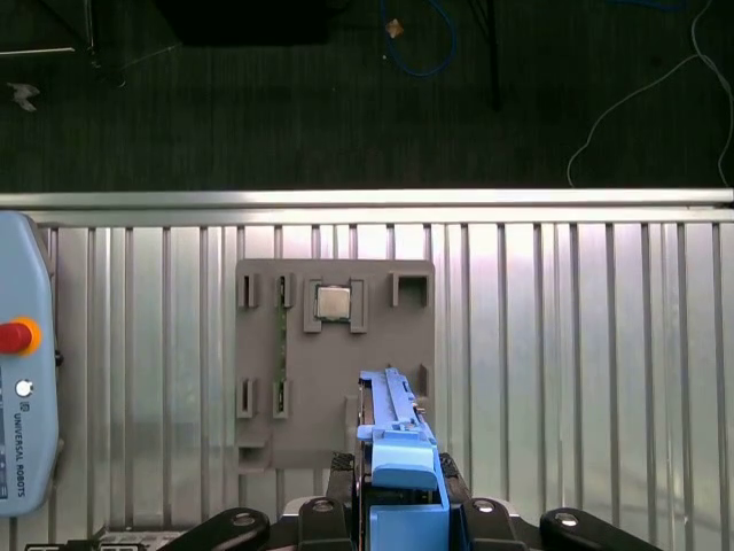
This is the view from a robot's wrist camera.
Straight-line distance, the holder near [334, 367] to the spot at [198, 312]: 15.4 centimeters.
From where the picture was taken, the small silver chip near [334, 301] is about 45.8 centimeters away.
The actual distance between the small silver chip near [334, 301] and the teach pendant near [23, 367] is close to 30.4 centimeters.
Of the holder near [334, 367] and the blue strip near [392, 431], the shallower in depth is the blue strip.
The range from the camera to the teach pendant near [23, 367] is 42.9 centimeters.
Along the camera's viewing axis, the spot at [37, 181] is 127.4 centimeters out.
